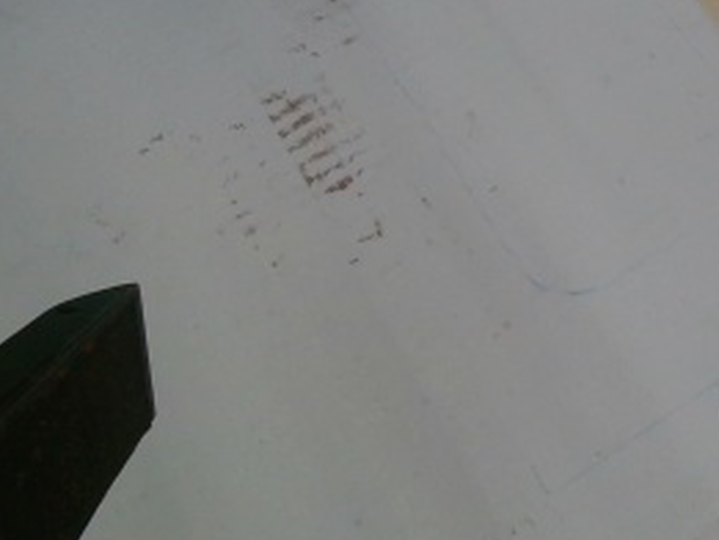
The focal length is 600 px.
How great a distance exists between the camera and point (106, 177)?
1.071 ft

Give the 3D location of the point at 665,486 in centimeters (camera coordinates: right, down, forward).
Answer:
(14.9, 10.6, 28.6)

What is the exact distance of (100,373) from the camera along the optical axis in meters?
0.08

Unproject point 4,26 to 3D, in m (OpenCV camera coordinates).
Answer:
(-0.207, -0.142, 0.354)

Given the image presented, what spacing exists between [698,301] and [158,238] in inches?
11.39

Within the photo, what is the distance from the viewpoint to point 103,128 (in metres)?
0.34

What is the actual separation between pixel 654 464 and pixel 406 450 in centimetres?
12.3

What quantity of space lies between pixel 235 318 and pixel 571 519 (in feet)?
0.62

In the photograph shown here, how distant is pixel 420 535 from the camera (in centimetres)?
27.7

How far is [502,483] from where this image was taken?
0.28 m

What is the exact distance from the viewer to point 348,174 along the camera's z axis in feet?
1.08

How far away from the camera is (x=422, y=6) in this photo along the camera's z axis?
0.37 meters

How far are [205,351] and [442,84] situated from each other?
20.2cm

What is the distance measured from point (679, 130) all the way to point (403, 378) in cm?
22.1

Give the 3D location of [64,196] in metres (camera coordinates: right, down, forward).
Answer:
(-0.156, -0.039, 0.323)

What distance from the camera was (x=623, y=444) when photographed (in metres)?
0.29

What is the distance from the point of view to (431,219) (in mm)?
324

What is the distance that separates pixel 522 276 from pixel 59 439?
0.901 feet
